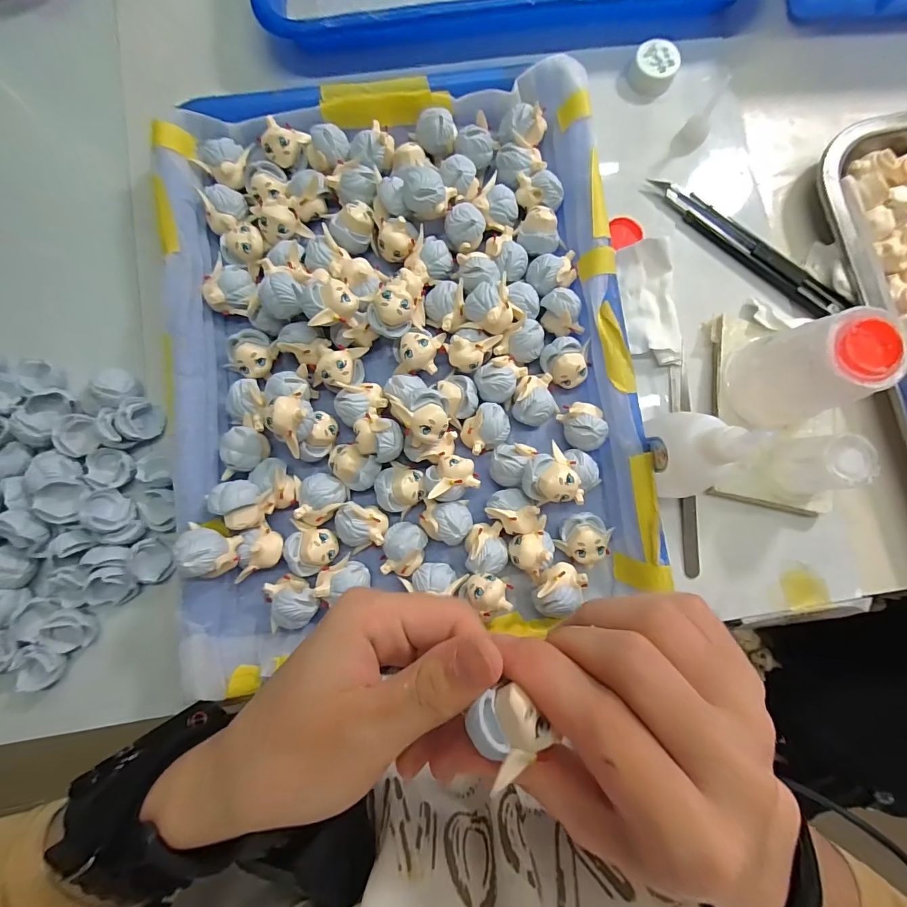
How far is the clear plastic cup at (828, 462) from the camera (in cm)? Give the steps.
Edge pixels: (764, 470), (878, 462)
Actual size: about 6.2 cm
Apparent size = sqrt((878 - 764)^2 + (470 - 462)^2) = 114 px
Focal length: about 430 px
Depth = focal length * actual size / apparent size = 430 * 6.2 / 114 = 23.4 cm
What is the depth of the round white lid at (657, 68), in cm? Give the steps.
Edge pixels: (666, 39), (640, 96)
Actual size: about 4.1 cm
Apparent size = sqrt((666 - 640)^2 + (96 - 39)^2) = 63 px
Depth = focal length * actual size / apparent size = 430 * 4.1 / 63 = 28.0 cm
